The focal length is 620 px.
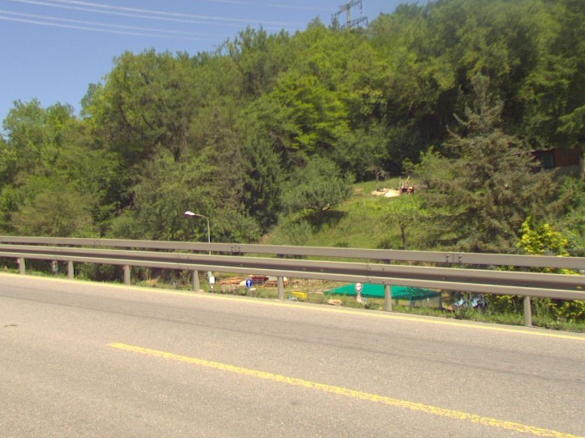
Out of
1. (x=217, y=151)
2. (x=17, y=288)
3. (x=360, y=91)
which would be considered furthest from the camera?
(x=360, y=91)

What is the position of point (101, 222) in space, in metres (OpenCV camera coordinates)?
(-23.07, 0.46, 73.15)

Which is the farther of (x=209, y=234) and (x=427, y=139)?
(x=427, y=139)

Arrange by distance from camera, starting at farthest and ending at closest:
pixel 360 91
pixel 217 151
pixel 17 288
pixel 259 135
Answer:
pixel 360 91
pixel 259 135
pixel 217 151
pixel 17 288

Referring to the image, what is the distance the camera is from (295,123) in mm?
71099

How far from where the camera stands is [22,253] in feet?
48.8

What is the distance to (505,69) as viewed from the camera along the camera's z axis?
71796 millimetres

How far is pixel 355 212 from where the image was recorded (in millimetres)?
63927

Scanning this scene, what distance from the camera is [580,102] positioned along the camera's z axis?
51.5 m

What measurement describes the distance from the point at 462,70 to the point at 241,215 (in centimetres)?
2854

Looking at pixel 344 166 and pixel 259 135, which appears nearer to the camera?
pixel 259 135

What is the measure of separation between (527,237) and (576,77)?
93.0 feet

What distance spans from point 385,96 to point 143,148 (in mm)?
30052

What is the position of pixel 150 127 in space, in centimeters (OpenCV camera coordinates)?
(-1712, -1082, 7369)

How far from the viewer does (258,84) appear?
7681 cm

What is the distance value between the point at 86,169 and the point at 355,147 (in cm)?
3195

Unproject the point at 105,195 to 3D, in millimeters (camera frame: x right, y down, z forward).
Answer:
(-23786, -2900, 76888)

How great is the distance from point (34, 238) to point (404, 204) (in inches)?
1947

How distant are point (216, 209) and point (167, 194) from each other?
545 cm

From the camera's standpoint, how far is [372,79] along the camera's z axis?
7526 cm

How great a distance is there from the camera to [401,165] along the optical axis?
70035 mm

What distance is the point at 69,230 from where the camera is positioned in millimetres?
61756
